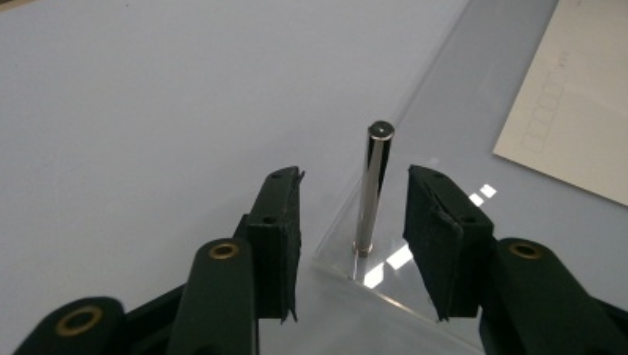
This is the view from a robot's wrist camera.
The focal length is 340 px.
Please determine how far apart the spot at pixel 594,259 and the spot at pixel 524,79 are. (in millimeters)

It comes to 102 millimeters.

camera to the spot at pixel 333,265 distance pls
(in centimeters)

Approximately 13.3 centimeters.

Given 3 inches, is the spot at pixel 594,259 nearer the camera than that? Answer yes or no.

No.

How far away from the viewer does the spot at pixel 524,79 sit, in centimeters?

About 18.3 centimeters from the camera.

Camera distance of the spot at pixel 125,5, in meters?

Close to 0.256 meters.

